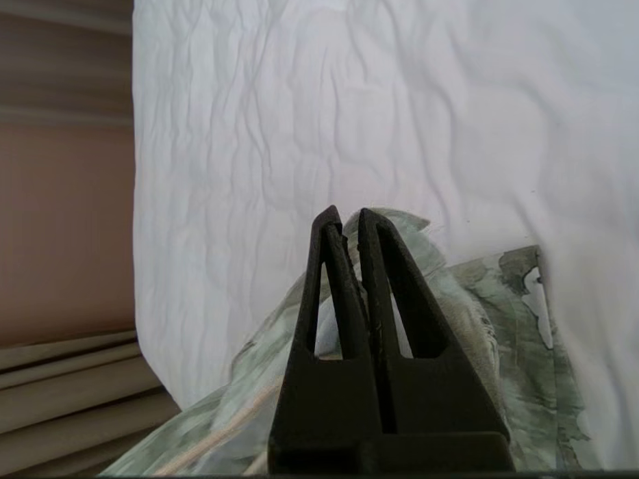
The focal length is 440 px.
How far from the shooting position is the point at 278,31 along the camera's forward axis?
1.403 ft

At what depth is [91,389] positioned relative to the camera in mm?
1354

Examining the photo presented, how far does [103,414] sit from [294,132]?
4.292 ft

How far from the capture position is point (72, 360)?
136.4 cm

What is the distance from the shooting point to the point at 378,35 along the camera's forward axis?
320 millimetres

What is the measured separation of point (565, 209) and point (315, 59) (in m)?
0.251

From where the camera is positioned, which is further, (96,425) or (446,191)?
(96,425)

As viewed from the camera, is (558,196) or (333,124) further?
(333,124)

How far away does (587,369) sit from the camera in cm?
21.3

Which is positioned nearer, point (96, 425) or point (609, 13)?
point (609, 13)

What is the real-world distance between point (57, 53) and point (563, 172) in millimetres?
1366

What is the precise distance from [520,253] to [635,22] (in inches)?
4.54

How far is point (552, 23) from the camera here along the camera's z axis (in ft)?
0.724

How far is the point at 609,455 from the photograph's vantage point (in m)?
0.203

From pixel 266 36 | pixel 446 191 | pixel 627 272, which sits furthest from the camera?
pixel 266 36

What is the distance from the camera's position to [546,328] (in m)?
0.224

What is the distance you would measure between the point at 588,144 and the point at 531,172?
3.0 cm

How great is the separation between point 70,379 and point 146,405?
9.63 inches

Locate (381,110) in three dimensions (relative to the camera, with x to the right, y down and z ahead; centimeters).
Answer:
(4.5, -9.4, 32.0)

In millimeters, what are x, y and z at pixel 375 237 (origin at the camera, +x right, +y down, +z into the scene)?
(15, -1, 117)

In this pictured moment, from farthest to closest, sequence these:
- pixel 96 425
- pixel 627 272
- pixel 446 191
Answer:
pixel 96 425 > pixel 446 191 > pixel 627 272

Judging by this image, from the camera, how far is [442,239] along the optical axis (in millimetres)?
276

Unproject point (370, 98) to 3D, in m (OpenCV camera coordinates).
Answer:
(0.038, -0.105, 0.329)
